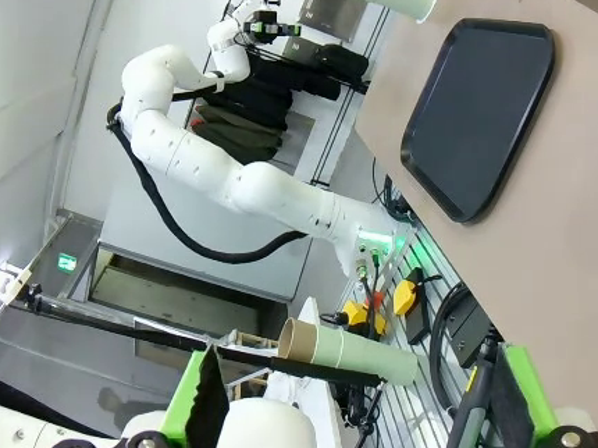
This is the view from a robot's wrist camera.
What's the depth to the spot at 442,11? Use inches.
34.3 in.
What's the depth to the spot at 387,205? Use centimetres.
112.7 cm.
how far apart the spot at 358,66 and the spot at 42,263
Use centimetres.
343.8 cm.
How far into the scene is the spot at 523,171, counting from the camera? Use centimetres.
50.8 cm.
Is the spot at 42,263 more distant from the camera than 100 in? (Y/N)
Y.
